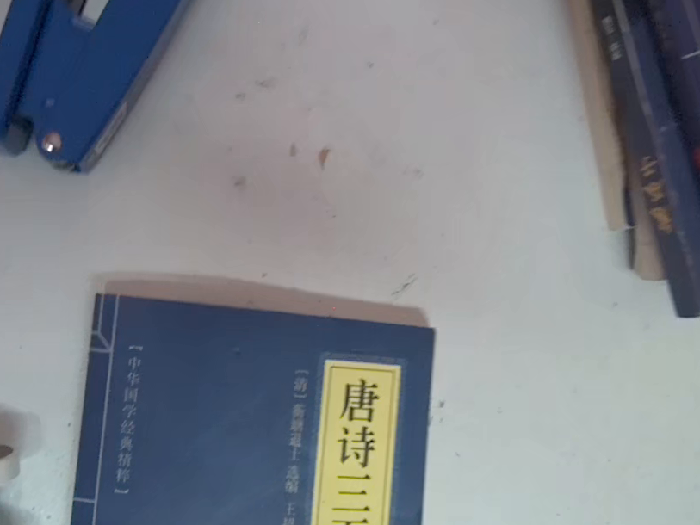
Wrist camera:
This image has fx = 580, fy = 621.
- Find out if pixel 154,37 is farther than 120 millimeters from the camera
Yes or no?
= Yes.
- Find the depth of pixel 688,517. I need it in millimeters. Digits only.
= 262
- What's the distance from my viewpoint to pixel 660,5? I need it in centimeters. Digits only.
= 22.4
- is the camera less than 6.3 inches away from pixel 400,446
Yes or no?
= No.
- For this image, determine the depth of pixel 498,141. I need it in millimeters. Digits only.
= 251
